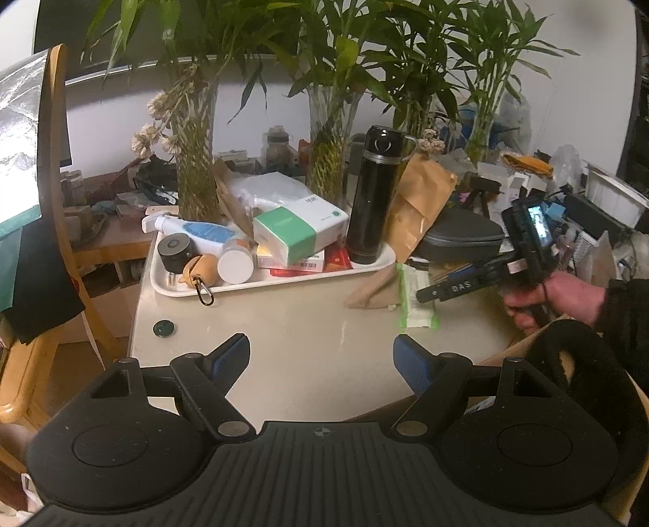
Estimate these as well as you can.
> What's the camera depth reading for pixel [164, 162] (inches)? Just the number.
28.2
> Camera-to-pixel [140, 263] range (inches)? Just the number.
28.8
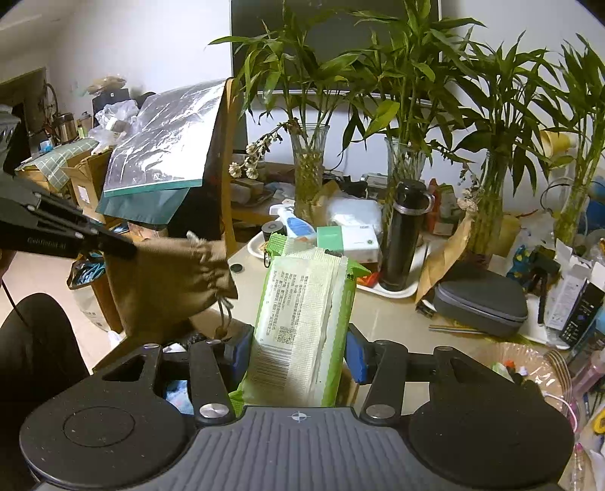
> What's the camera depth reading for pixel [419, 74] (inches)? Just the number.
16.4
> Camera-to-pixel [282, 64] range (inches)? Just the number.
22.0
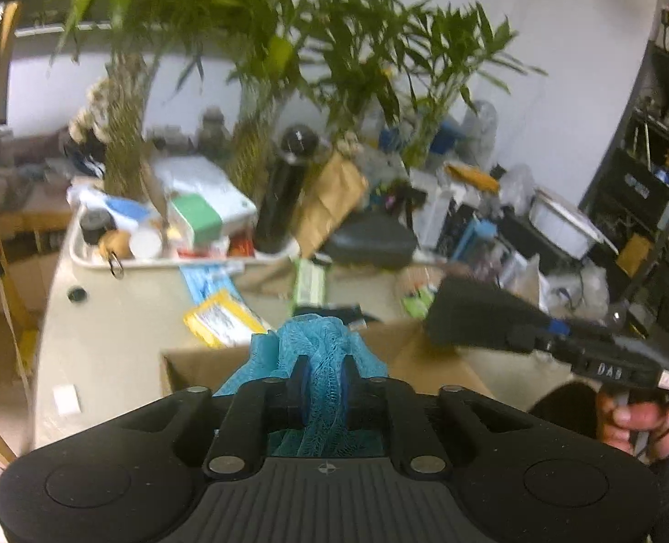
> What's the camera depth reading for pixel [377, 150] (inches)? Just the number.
48.8
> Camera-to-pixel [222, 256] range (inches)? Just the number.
22.2
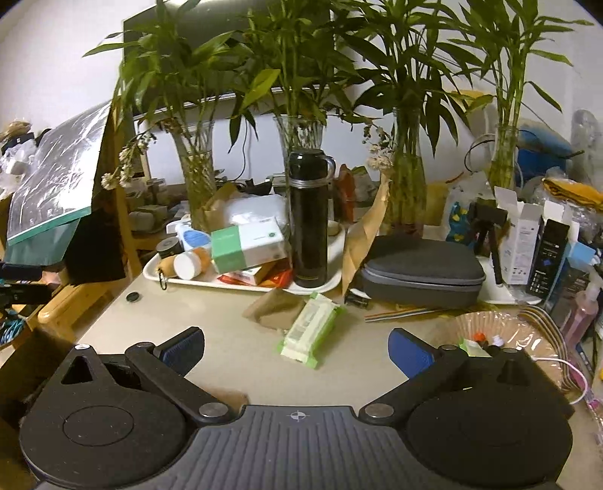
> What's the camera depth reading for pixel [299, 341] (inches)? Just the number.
15.1
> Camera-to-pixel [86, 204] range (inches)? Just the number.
22.3
